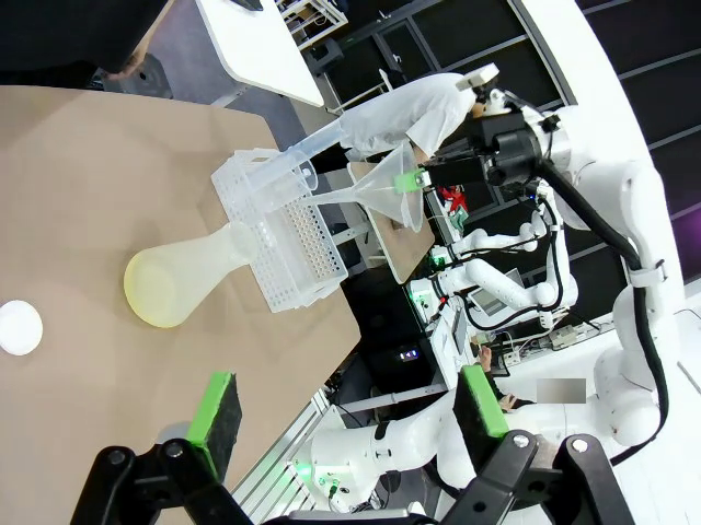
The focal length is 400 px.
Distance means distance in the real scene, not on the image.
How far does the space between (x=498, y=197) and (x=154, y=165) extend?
14.861 ft

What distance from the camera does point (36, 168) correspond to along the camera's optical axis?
1.141 feet

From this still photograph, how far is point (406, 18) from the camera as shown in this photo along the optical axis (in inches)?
163.21

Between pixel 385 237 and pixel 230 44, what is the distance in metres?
1.10

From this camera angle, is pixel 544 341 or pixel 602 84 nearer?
pixel 602 84

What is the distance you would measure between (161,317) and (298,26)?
3845 millimetres

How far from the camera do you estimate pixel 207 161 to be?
657mm

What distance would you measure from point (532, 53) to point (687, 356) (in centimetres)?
377.7

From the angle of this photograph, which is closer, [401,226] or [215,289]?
[215,289]

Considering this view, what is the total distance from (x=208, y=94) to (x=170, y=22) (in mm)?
629

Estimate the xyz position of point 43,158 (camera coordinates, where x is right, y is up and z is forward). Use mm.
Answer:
(-365, 133, 358)

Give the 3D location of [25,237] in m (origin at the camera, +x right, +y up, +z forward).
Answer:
(-0.343, 0.034, 0.319)

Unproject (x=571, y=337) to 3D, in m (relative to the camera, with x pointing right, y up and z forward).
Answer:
(2.719, -0.833, 4.285)

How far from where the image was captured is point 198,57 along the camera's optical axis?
2.30 metres

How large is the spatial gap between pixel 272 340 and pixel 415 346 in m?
2.14

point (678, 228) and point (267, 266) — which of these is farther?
point (678, 228)

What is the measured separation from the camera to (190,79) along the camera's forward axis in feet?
6.99

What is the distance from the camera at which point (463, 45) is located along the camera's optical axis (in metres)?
4.08

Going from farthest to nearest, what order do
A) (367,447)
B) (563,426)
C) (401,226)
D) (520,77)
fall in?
(520,77) → (401,226) → (367,447) → (563,426)

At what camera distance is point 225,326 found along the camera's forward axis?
56.3cm

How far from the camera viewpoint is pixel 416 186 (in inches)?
17.37

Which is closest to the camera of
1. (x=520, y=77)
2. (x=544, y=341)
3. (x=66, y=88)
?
(x=66, y=88)

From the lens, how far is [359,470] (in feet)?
2.51
